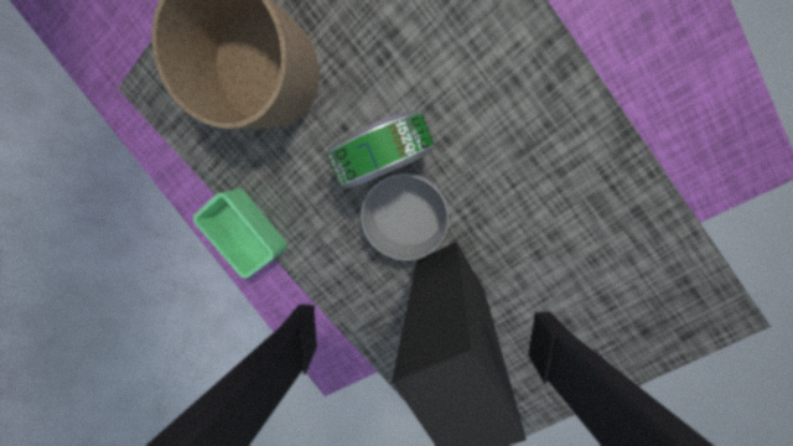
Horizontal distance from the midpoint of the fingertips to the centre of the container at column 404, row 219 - 3.1 centimeters
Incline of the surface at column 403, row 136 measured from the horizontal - 37 deg
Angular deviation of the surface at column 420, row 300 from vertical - 0 deg
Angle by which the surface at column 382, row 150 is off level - 13 deg
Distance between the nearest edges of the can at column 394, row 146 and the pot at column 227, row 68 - 4.8 centimeters
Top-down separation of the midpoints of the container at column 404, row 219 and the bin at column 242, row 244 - 17.9 centimeters
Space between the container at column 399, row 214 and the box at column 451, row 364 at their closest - 1.3 centimeters
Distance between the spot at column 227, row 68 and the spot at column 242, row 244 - 17.8 centimeters
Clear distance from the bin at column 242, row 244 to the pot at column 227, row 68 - 7.0 centimeters
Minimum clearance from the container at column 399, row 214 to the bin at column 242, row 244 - 10.3 centimeters
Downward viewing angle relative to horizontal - 72 deg
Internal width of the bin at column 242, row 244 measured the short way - 4.3 centimeters
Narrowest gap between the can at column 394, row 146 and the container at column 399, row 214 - 0.5 centimeters
